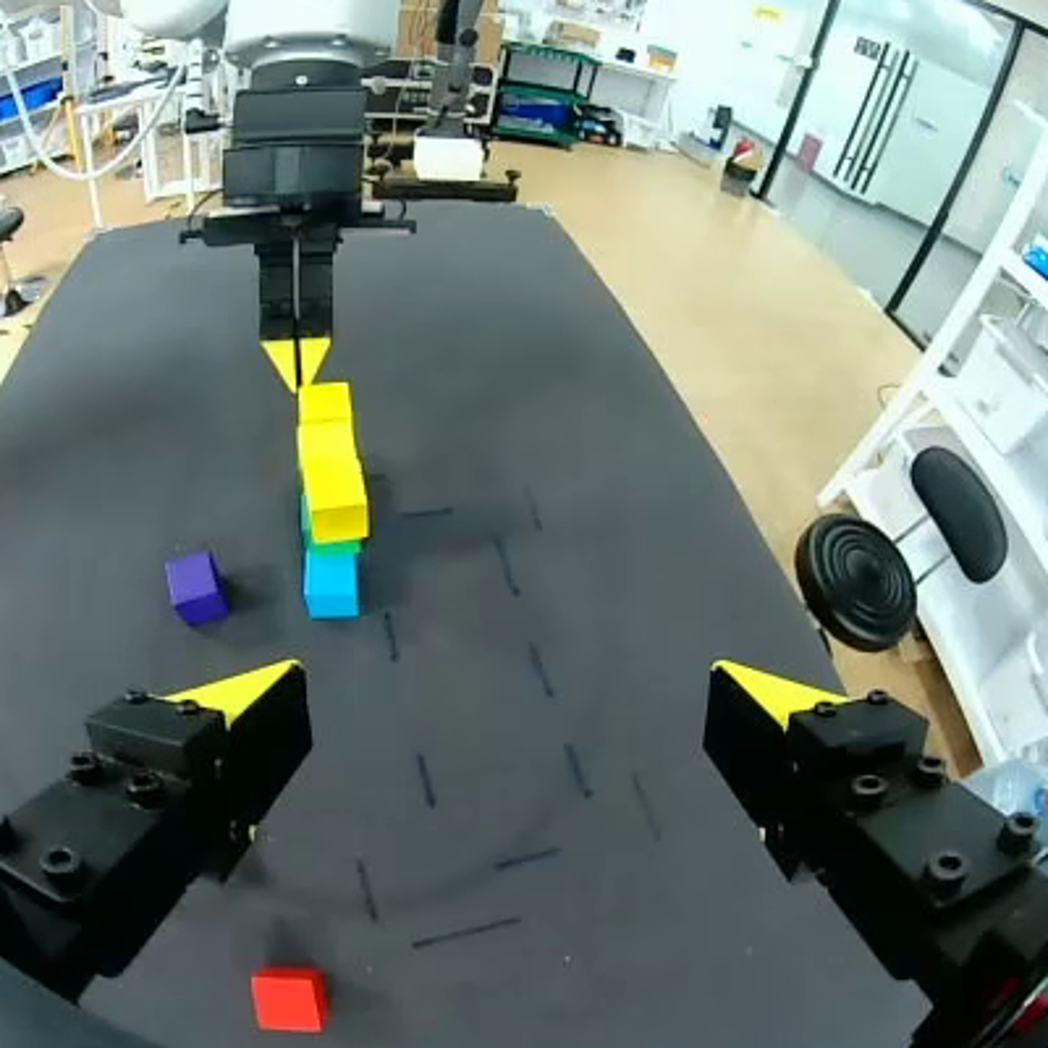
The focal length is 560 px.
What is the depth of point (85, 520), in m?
0.308
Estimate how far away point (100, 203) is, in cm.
209.6
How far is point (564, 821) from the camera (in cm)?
26.1
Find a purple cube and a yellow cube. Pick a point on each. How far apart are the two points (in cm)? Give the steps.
Purple cube: pixel (192, 580), depth ≈ 27.5 cm
Yellow cube: pixel (334, 480), depth ≈ 27.2 cm
Offset across the image ≈ 11.2 cm
Depth offset = 27.5 − 27.2 = 0.3 cm
Straight-line distance = √(offset across the image² + depth offset²) = √(11.2² + 0.3²) = 11.2 cm
